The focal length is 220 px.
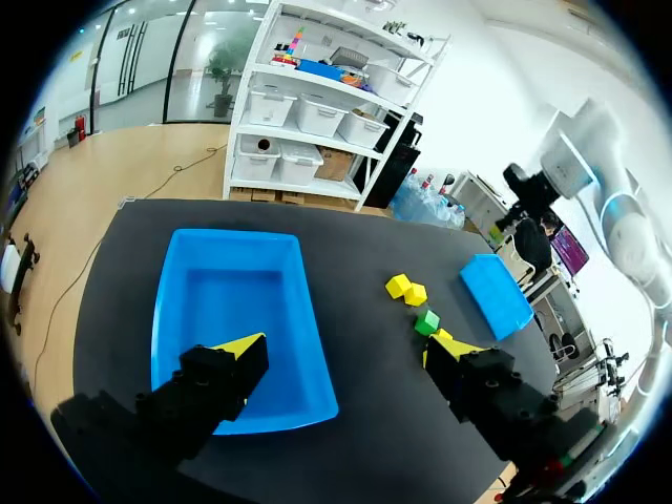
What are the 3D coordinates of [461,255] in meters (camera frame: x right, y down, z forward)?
(0.360, -0.003, 0.626)

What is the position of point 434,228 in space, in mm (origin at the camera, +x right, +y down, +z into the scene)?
(281, -91, 665)

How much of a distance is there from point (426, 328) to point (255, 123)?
141.1 centimetres

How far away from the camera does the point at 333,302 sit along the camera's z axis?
1.091ft

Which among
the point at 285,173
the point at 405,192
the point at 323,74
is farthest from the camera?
the point at 405,192

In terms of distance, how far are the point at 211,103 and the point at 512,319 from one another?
10.375ft

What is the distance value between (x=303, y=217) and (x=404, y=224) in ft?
0.947

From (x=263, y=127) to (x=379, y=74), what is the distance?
0.861m

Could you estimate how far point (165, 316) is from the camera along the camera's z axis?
165 mm

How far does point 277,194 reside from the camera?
1587 millimetres

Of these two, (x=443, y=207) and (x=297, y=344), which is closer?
(x=297, y=344)

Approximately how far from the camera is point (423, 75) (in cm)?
135.0

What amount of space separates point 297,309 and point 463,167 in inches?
119.58

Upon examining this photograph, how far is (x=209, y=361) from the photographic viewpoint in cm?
6.2

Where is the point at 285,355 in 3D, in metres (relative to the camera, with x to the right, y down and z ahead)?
(-0.076, 0.122, 0.248)

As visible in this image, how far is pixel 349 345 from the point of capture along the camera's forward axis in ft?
0.961

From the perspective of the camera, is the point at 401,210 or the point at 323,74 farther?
the point at 401,210

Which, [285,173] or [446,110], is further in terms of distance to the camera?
[446,110]

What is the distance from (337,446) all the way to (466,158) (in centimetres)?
310.4

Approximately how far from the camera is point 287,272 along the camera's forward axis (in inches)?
11.79

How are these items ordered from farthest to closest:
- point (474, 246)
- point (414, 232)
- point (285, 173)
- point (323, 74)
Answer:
1. point (285, 173)
2. point (323, 74)
3. point (474, 246)
4. point (414, 232)

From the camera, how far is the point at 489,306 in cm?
44.9

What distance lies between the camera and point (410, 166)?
177.3 cm
